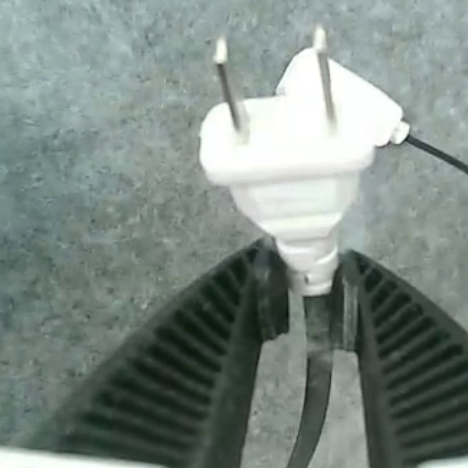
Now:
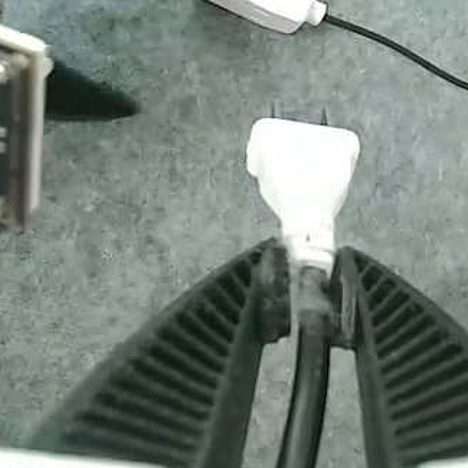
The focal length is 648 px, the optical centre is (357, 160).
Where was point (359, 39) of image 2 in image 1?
[435, 157]
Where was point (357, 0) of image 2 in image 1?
[439, 117]
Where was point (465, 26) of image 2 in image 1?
out of view
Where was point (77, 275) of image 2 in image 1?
hidden
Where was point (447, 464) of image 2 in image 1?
on the gripper
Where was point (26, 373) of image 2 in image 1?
hidden
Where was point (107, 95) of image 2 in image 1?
moved
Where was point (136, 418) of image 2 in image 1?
on the gripper
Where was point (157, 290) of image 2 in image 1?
hidden
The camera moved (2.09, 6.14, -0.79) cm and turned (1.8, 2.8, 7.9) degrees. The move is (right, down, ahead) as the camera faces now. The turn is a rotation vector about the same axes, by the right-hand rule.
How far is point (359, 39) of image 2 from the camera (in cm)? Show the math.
In image 1: (435, 157)
Lens distortion: small
Corrected for the turn = (435, 157) rotated by (-1.8, -2.8, -7.9) degrees = (403, 169)
Shift in y = 169 - 39 = 130 px
Pixels from centre = 169 - 160 = 9 px
Depth = (focal length · move down - pixels from centre · move ahead) / shift = (648 · 6.14 - 9 · (-0.79)) / 130 = (3978.72 - (-7.11)) / 130 = 3985.83 / 130 = 30.7 cm
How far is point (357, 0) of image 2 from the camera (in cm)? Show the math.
In image 1: (439, 117)
Lens distortion: small
Corrected for the turn = (439, 117) rotated by (-1.8, -2.8, -7.9) degrees = (402, 129)
Shift in y = 129 - 0 = 129 px
Pixels from centre = 129 - 160 = -31 px
Depth = (focal length · move down - pixels from centre · move ahead) / shift = (648 · 6.14 - (-31) · (-0.79)) / 129 = (3978.72 - 24.49) / 129 = 3954.23 / 129 = 30.7 cm
